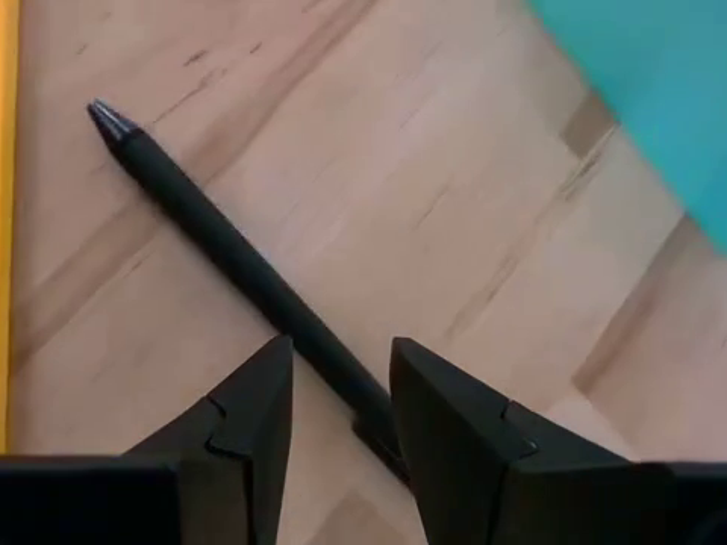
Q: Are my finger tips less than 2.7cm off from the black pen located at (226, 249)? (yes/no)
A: no
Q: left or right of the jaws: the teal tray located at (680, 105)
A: right
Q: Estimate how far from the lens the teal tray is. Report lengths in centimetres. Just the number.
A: 14.5
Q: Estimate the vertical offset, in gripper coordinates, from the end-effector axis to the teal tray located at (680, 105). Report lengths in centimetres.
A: up: 5.4
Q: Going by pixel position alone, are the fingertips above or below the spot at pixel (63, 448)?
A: above
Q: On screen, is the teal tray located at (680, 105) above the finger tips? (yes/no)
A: yes
